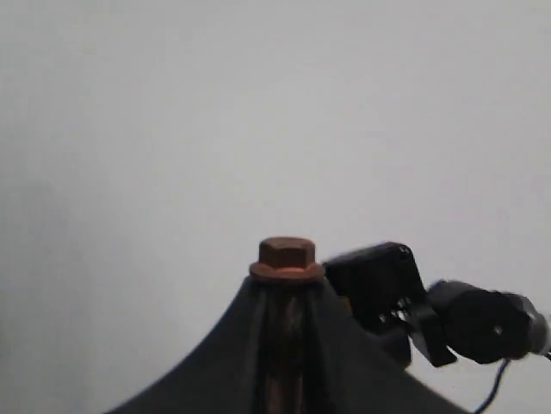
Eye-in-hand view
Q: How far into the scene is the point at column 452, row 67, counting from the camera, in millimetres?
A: 590mm
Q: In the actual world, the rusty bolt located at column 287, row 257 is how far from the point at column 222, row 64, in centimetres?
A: 49.6cm
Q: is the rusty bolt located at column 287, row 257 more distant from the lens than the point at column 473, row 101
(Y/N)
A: N
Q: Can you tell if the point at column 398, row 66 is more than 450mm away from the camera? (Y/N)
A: Y
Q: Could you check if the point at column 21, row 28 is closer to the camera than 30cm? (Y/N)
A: N
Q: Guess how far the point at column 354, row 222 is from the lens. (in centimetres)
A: 56.2cm
